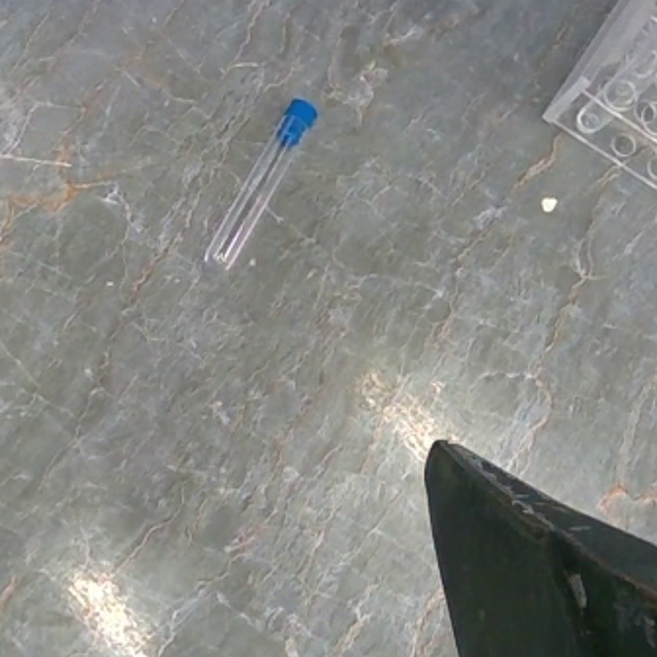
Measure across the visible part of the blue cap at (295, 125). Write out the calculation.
Physical size ≈ 2.1 cm
Edges: (285, 146), (307, 102)
Size in pixels = √((307 - 285)² + (146 - 102)²) = 49 px
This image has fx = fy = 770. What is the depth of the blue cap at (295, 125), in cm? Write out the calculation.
Depth = focal length · physical size / size in pixels = 770 · 2.1 / 49 = 33.0 cm
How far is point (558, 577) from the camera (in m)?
0.092
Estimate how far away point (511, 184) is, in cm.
34.4
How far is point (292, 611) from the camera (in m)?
0.318
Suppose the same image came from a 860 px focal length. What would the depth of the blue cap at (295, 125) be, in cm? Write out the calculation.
Depth = focal length · physical size / size in pixels = 860 · 2.1 / 49 = 36.9 cm
